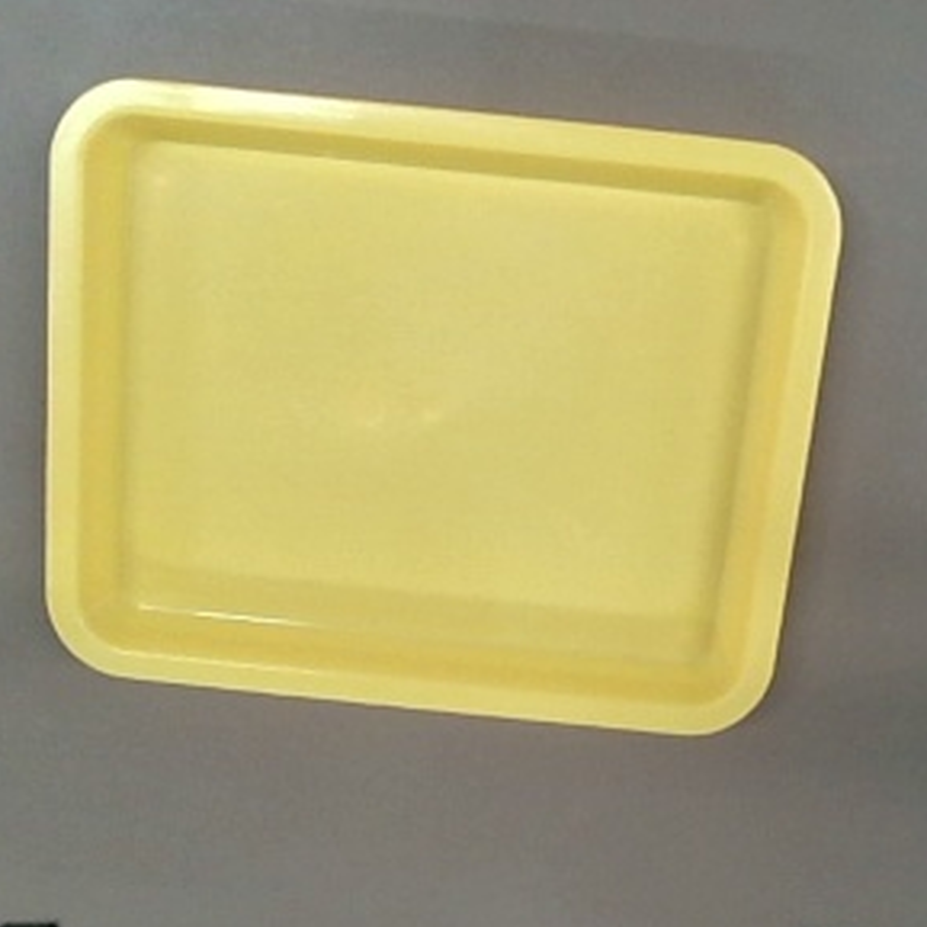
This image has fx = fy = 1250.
the yellow tray measured width (mm): 333
depth of the yellow tray (mm): 566
